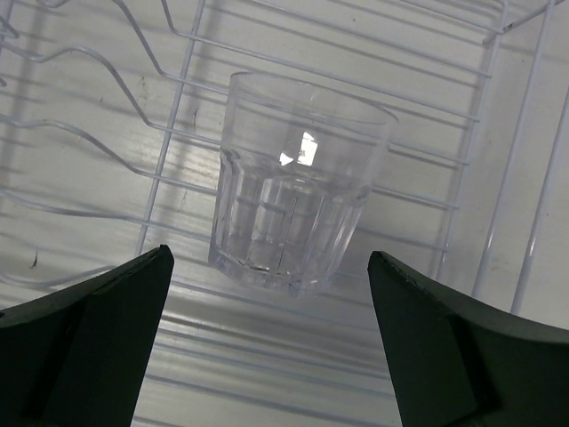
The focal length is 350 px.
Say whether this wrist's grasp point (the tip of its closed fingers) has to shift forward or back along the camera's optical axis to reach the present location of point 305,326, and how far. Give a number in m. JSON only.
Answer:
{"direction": "forward", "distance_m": 0.094}

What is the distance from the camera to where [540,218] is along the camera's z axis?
0.822 feet

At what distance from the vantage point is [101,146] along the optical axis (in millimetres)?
232

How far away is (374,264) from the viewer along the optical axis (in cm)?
14.3

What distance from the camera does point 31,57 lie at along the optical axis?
22.6 centimetres

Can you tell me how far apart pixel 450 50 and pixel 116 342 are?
0.269 meters

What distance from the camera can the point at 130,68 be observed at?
232 mm

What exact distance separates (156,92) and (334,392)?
24.3cm

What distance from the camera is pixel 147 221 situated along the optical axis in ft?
0.767

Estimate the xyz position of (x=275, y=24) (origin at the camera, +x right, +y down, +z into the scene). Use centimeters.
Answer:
(-0.5, -13.1, 23.7)

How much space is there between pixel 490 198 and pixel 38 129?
316mm

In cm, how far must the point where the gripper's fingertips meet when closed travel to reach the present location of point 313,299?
10.6

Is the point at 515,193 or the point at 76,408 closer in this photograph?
the point at 76,408

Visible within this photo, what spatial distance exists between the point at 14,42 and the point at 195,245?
0.583ft

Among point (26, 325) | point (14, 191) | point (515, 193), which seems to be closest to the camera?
point (26, 325)

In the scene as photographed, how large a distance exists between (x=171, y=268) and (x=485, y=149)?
0.228 m

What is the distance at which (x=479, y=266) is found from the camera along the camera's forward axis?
9.86 inches

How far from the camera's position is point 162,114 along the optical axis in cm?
23.4

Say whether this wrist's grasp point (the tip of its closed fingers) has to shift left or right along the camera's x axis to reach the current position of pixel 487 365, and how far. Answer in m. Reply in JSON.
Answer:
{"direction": "right", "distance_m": 0.044}

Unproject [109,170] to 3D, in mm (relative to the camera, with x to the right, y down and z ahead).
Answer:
(-116, -30, 232)

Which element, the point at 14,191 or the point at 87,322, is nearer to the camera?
the point at 87,322

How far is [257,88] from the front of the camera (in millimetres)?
237

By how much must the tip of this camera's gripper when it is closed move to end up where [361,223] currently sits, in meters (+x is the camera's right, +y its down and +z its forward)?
(0.061, -0.012, 0.095)

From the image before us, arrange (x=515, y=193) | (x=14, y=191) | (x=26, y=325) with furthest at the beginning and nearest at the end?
(x=515, y=193) → (x=14, y=191) → (x=26, y=325)

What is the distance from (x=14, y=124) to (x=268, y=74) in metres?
0.171

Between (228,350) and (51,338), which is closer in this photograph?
(51,338)

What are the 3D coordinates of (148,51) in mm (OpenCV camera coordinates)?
(-91, -111, 232)
